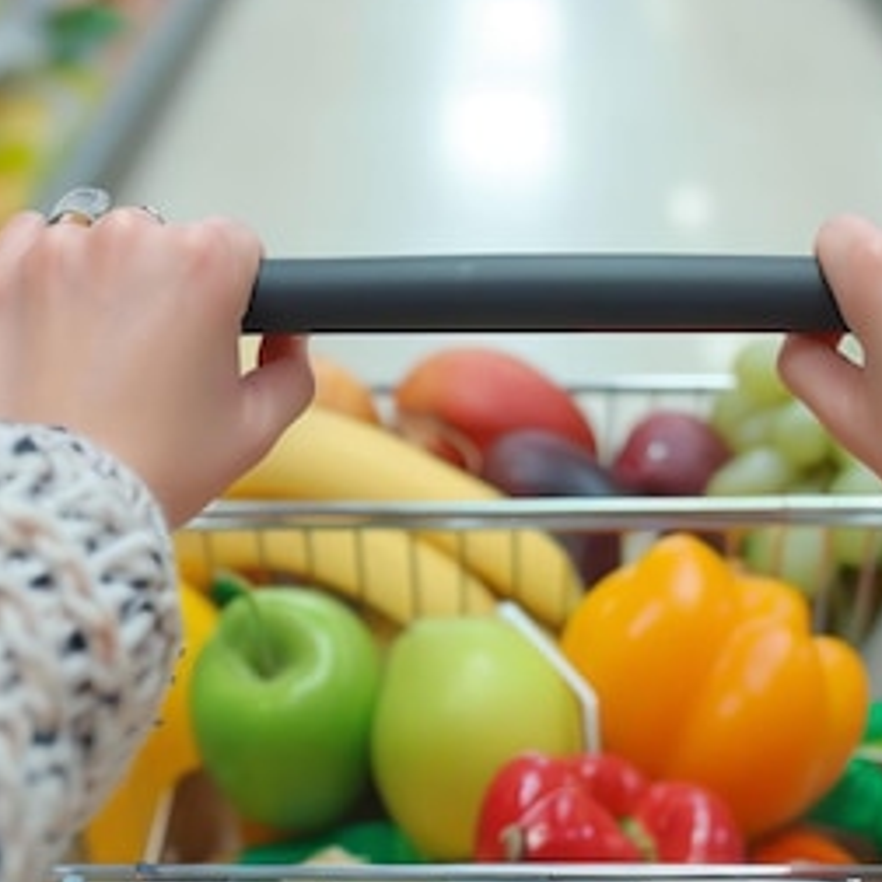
Looking through the camera, the orange bell pepper at pixel 719,680 is about 74.6 centimeters away.
Measured point to point, the green apple at pixel 288,708 and the shopping cart handle at pixel 523,309 are 19.8 centimeters apart.
The banana at pixel 414,477 appears at a camera distance of 81.6 centimeters.
In this photo, of the shopping cart handle at pixel 523,309 and the red apple at pixel 484,404, the more distant one is the red apple.
